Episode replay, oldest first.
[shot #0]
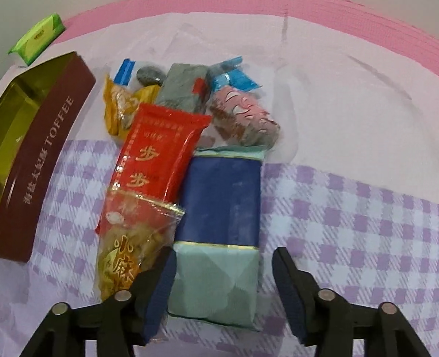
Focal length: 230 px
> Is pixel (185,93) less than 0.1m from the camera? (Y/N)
N
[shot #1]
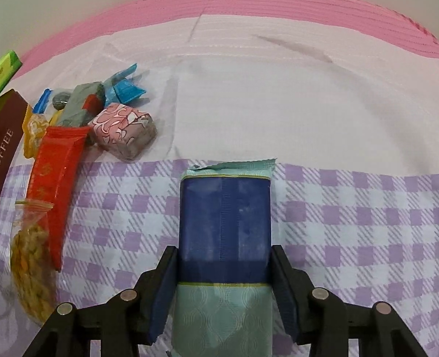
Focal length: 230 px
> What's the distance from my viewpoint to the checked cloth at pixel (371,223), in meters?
0.121m.
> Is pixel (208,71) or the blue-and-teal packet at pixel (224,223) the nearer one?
The blue-and-teal packet at pixel (224,223) is nearer the lens.
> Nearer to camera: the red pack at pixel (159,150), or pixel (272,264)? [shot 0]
That's pixel (272,264).
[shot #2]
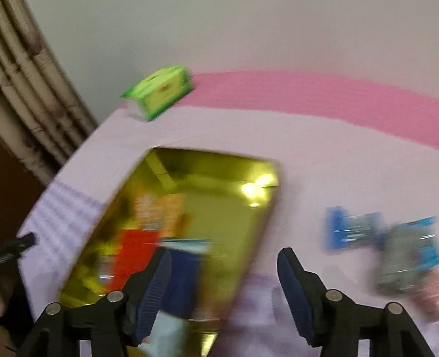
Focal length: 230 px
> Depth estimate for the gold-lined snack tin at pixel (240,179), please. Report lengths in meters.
It's roughly 0.264m from the lens.
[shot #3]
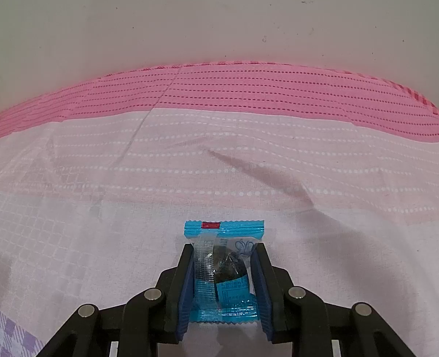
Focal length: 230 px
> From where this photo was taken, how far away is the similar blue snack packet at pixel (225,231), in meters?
Roughly 0.111m from the viewpoint.
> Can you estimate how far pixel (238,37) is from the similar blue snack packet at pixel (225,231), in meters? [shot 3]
It's about 0.311m.
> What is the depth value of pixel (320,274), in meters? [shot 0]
0.128m, roughly.
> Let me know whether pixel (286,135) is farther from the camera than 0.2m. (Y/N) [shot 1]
N
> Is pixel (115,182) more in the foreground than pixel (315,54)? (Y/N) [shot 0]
Y
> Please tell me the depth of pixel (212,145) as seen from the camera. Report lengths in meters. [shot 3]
Pixel (212,145) sits about 0.190m away.
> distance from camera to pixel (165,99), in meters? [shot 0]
I'd say 0.165m.
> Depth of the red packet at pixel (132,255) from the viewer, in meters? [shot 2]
Close to 0.201m.
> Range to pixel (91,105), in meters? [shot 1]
I'd say 0.165m.
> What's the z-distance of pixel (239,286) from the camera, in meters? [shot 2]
That's 0.188m.
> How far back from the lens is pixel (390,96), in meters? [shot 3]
Approximately 0.258m.
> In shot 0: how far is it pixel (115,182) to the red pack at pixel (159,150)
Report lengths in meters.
Close to 0.040m.
